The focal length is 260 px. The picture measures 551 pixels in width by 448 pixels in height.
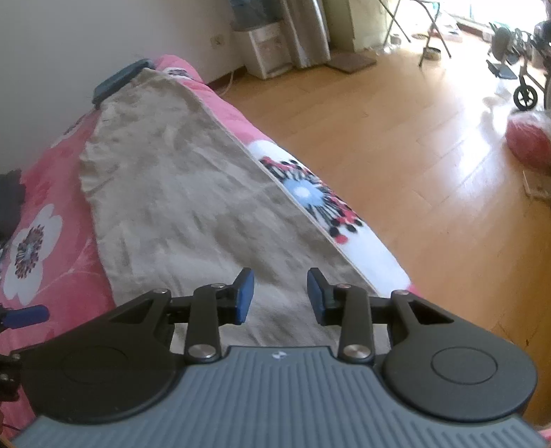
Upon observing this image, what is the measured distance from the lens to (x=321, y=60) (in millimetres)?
1452

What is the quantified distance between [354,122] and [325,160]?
28.2 centimetres

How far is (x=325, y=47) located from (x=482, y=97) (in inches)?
40.06

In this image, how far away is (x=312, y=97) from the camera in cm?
129.5

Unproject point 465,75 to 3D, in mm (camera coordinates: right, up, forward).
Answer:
(1219, 950, 1157)

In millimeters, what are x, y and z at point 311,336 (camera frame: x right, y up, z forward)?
(24, -75, 162)

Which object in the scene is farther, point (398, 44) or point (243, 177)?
point (398, 44)

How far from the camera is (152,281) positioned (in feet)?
0.706

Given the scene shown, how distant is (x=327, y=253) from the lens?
193 millimetres

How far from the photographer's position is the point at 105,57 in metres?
1.133

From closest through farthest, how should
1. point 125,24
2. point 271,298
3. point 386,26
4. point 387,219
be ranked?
1. point 271,298
2. point 387,219
3. point 125,24
4. point 386,26

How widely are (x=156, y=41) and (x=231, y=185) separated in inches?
64.79

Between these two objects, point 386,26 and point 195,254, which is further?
point 386,26

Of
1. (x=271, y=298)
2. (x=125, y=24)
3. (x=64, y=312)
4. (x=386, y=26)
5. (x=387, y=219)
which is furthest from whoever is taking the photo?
(x=386, y=26)

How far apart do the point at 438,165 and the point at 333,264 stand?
3.034 feet

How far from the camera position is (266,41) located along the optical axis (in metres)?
1.361

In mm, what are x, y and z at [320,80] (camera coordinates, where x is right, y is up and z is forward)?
(269, 858, 1391)

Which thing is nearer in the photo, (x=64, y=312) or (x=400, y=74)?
(x=64, y=312)

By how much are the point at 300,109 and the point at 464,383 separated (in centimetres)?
136.6

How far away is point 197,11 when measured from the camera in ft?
3.983

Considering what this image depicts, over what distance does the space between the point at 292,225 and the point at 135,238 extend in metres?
0.168

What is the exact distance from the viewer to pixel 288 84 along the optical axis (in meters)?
1.450

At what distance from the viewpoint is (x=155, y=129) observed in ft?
1.234
